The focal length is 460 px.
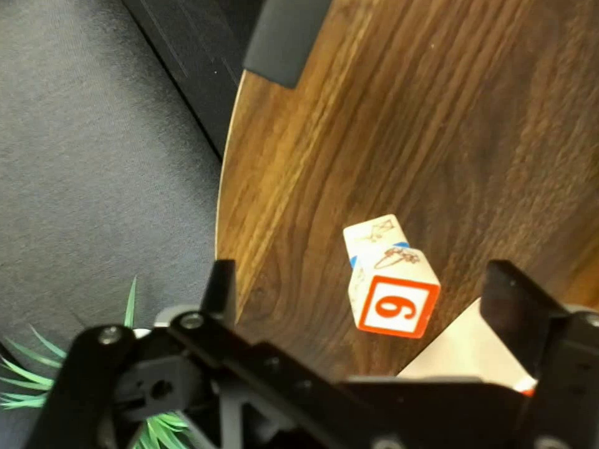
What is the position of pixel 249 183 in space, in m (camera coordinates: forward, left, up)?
(0.239, 0.026, 0.022)

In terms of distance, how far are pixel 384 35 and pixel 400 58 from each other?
13 mm

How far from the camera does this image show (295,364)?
92 millimetres

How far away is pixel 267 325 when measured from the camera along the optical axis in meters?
0.279

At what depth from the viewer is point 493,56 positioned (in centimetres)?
21.8

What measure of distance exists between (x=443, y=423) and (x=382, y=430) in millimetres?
19

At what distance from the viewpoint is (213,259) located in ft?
3.195

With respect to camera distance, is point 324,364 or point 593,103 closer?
point 593,103

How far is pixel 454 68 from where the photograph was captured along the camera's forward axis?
0.219m

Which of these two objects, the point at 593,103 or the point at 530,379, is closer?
the point at 593,103

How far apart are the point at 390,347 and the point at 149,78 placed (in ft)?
2.595

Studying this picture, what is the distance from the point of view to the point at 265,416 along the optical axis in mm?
84

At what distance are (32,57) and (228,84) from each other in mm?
441

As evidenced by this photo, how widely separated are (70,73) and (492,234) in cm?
81.6

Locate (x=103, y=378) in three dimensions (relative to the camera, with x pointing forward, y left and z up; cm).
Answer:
(9.0, 4.0, -3.1)

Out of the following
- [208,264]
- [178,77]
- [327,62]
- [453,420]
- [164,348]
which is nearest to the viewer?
[453,420]

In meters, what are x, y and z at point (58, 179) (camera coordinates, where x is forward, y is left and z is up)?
(0.883, 0.478, 0.089)

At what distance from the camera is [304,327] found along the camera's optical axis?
28.0cm

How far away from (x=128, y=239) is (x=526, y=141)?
85.4cm

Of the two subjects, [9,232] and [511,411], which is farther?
[9,232]

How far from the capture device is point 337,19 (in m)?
0.208

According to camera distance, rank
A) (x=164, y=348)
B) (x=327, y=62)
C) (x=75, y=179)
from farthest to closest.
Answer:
(x=75, y=179) → (x=327, y=62) → (x=164, y=348)

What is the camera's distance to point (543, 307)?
0.425 ft
